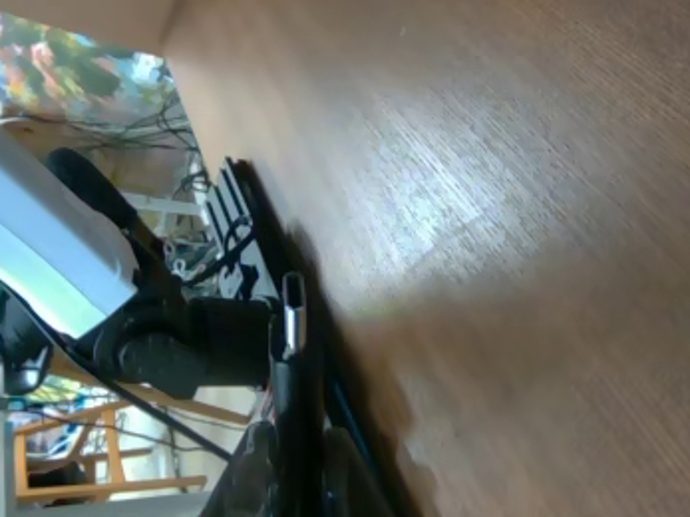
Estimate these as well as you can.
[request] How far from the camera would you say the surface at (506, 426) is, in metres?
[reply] Its depth is about 0.334 m.
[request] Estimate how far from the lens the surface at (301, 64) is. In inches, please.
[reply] That's 20.8 in.
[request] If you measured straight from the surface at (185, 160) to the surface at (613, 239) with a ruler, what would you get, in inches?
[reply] It's about 97.4 in.
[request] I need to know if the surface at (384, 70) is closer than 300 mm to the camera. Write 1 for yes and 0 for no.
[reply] 0
